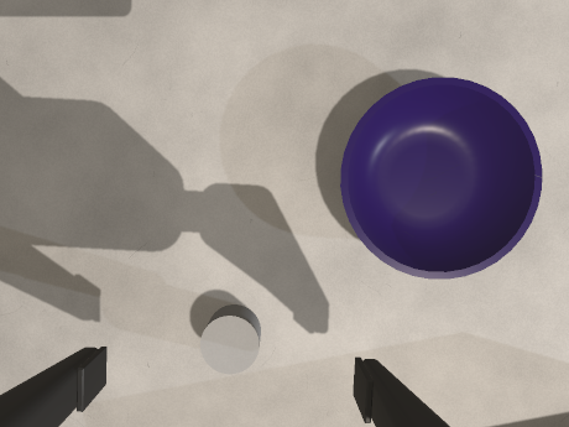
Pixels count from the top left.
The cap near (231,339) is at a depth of 16 centimetres.
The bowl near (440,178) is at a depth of 18 centimetres.
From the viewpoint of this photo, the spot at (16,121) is 18 centimetres away.
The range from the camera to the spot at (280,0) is 18 centimetres.
